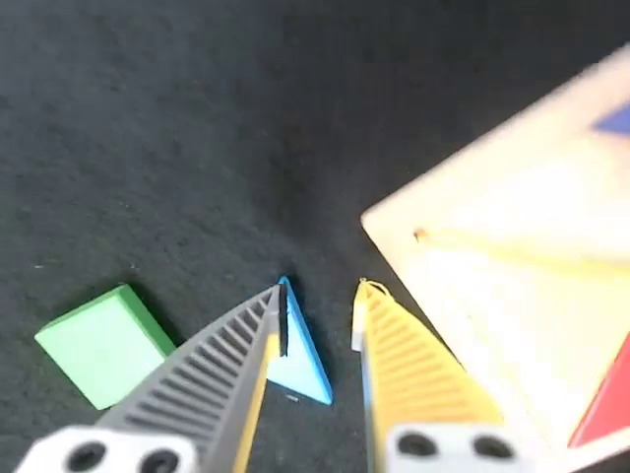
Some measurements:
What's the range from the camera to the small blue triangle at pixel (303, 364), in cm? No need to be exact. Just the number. 15
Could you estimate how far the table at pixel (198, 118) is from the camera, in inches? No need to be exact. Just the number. 5
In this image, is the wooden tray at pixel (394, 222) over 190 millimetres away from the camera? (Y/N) N
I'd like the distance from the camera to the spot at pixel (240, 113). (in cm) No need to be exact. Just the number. 12
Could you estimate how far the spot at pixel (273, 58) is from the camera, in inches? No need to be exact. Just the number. 5
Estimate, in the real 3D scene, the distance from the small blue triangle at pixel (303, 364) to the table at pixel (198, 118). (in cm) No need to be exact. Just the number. 8
